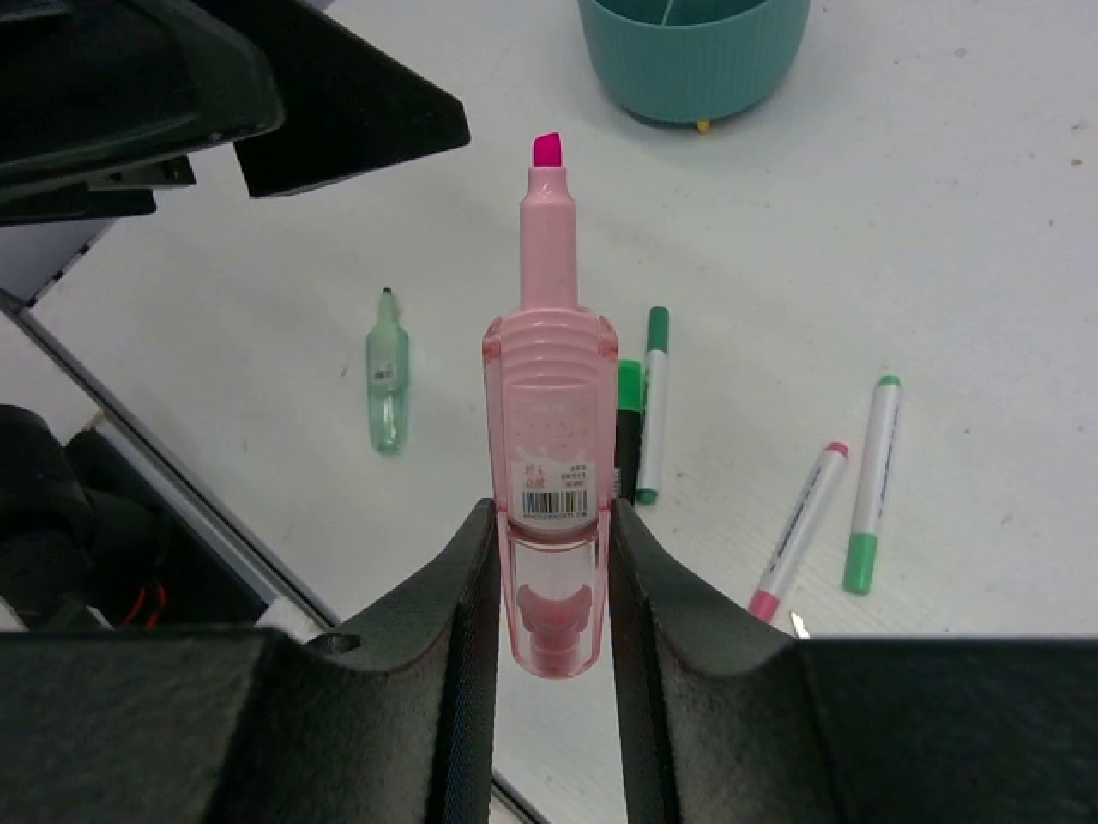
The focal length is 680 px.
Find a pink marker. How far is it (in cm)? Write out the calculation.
Location: (549, 430)
Edge pixels: (550, 134), (550, 677)
Apparent size = 677 - 134 = 543 px
Physical size ~ 11.3 cm
Depth = focal length * physical size / apparent size = 680 * 11.3 / 543 = 14.2 cm
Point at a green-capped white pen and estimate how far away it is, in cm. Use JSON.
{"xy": [654, 404], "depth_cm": 39.8}
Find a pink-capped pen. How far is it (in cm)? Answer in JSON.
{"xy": [800, 531], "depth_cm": 35.9}
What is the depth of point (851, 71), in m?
0.461
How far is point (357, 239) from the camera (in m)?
0.488
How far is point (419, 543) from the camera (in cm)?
40.2
